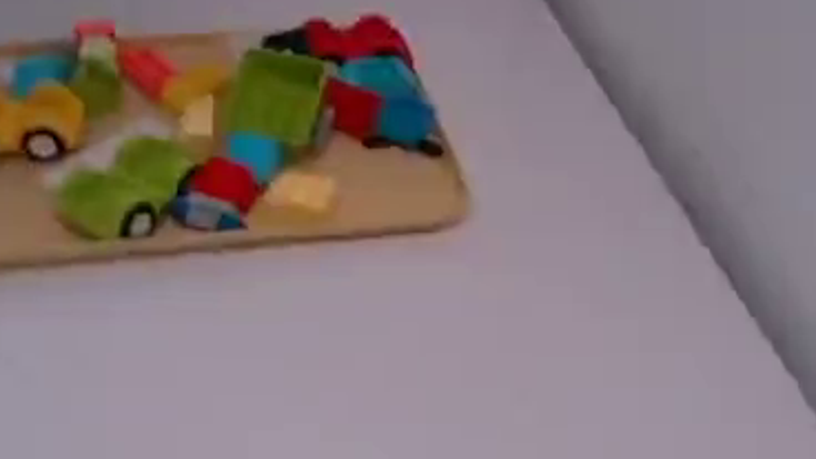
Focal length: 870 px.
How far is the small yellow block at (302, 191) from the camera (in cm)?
59.8
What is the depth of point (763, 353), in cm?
52.5
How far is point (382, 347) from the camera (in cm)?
50.7
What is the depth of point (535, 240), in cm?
58.7
